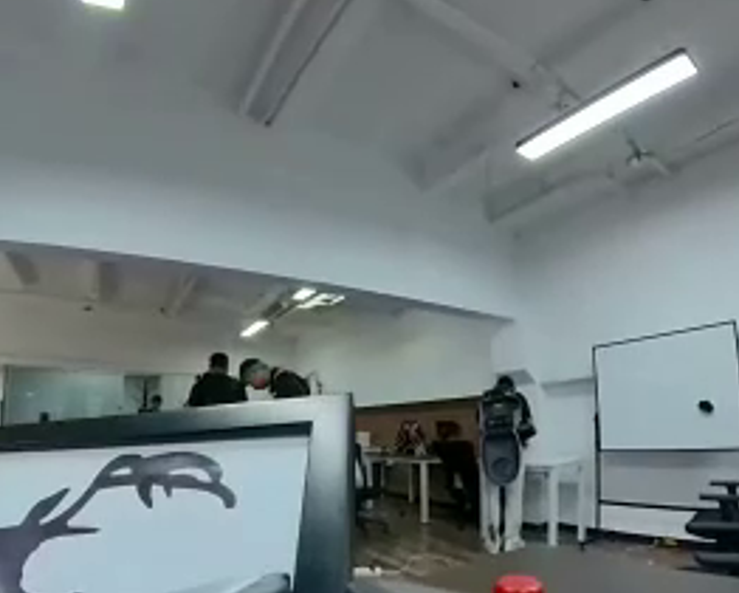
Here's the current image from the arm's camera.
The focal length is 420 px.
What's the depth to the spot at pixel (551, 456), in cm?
About 368.2 cm.
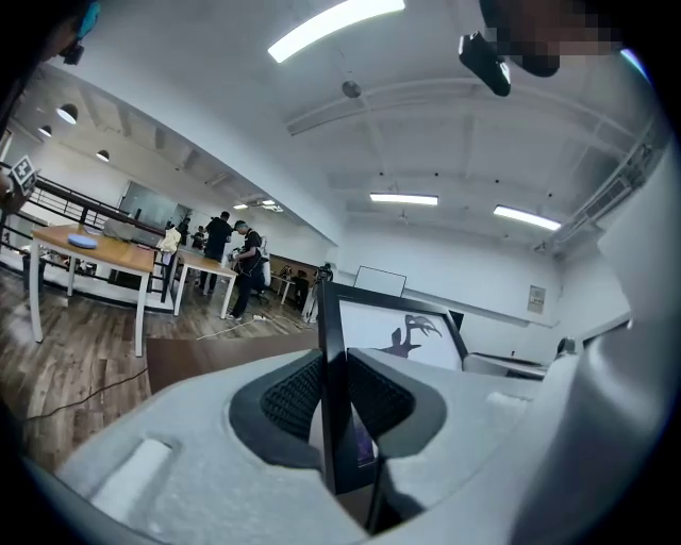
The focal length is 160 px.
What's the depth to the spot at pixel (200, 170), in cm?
About 340.7 cm.
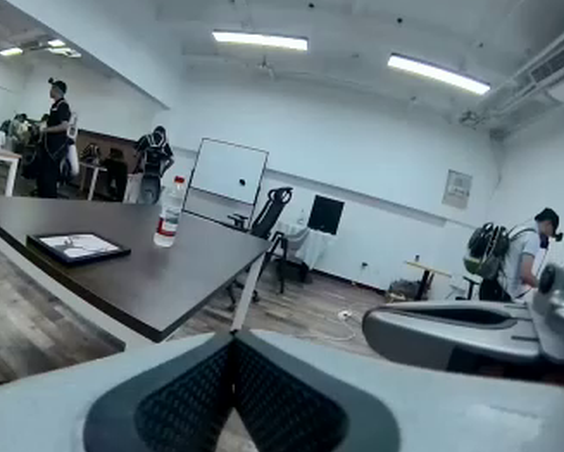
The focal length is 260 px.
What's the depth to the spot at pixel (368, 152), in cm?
About 407.7 cm.
